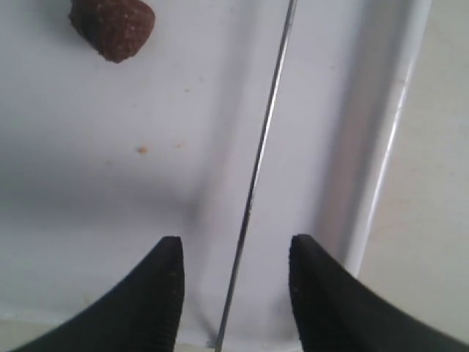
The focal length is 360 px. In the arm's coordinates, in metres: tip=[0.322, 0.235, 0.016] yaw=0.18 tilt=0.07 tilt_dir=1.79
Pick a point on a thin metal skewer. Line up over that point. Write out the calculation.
Thin metal skewer: pixel (235, 271)
Going straight down, the gripper lands at: (236, 226)
Error right in the picture ≈ 0.001 m
Error up in the picture ≈ -0.019 m
Picture right, in the arm's axes = (cos(yaw), sin(yaw)) = (cos(0.18), sin(0.18)) = (0.984, 0.179)
Picture up, in the arm's axes = (-sin(yaw), cos(yaw)) = (-0.179, 0.984)
Move = error right * picture right + error up * picture up = 0.001 * (0.984, 0.179) + (-0.019) * (-0.179, 0.984) = (0.004, -0.019) m
New position = tip + move = (0.322, 0.235) + (0.004, -0.019) = (0.326, 0.216) m
Distance to move = sqrt(0.004^2 + (-0.019)^2) = 0.019 m
Lined up before the move (within 0.02 m)? 0.019 < 0.02, so yes
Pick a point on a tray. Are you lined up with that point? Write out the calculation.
Tray: pixel (89, 202)
Going straight down, the gripper lands at: (236, 226)
Error right in the picture ≈ -0.057 m
Error up in the picture ≈ 0.009 m
Picture right, in the arm's axes = (cos(yaw), sin(yaw)) = (cos(0.18), sin(0.18)) = (0.984, 0.179)
Picture up, in the arm's axes = (-sin(yaw), cos(yaw)) = (-0.179, 0.984)
Move = error right * picture right + error up * picture up = -0.057 * (0.984, 0.179) + 0.009 * (-0.179, 0.984) = (-0.058, -0.001) m
New position = tip + move = (0.322, 0.235) + (-0.058, -0.001) = (0.264, 0.234) m
Distance to move = sqrt((-0.058)^2 + (-0.001)^2) = 0.058 m
Lined up (within 0.02 m)? 0.058 >= 0.02, so no
